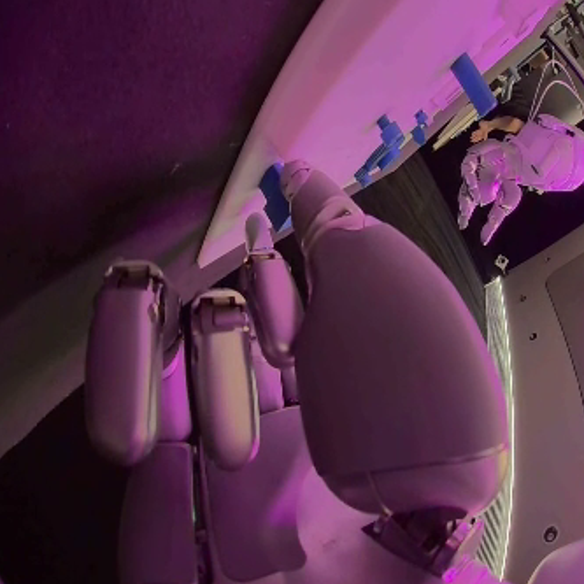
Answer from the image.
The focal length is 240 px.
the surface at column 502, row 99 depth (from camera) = 86.0 cm.
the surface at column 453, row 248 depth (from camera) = 186.3 cm.
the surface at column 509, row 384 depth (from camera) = 118.6 cm.
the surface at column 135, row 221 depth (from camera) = 9.2 cm.
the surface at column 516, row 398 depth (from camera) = 108.3 cm.
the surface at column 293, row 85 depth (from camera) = 7.4 cm.
